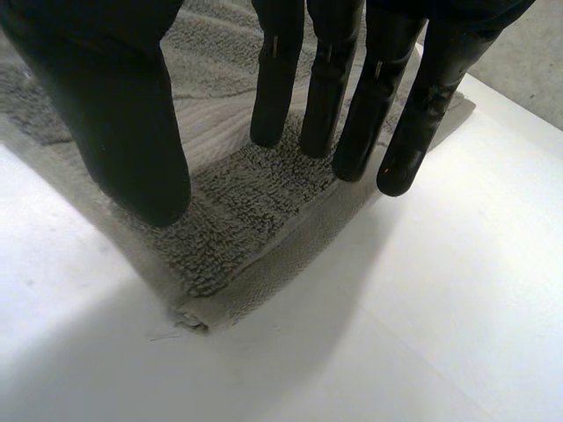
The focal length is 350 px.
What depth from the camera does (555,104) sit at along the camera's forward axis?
50.1 cm

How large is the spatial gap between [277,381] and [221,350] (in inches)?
0.82

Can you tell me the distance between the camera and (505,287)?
0.596ft

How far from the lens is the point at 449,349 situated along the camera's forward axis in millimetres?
142

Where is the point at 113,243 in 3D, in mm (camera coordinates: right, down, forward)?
(-58, 13, 123)

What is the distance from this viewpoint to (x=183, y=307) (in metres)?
0.117

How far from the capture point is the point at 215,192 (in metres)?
0.148

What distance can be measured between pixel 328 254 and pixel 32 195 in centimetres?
11.8

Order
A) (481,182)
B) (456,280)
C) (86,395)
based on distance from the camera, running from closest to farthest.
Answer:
(86,395) < (456,280) < (481,182)

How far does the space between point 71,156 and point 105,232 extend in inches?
1.54

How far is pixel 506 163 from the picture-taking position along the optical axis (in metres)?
0.301

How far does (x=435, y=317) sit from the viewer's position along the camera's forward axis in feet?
0.495

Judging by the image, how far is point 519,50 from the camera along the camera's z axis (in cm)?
49.8

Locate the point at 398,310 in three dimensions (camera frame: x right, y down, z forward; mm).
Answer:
(51, 44, 146)

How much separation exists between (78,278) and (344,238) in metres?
0.109

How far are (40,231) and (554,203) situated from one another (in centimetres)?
34.7

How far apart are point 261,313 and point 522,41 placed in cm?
58.1

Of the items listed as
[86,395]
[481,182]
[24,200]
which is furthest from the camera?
[481,182]

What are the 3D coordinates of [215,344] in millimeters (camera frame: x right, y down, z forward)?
(-21, 44, 113)

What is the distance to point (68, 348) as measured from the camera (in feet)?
0.324

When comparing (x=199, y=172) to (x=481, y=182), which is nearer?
(x=199, y=172)

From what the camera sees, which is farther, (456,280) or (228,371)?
(456,280)

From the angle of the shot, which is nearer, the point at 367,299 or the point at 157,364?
the point at 157,364
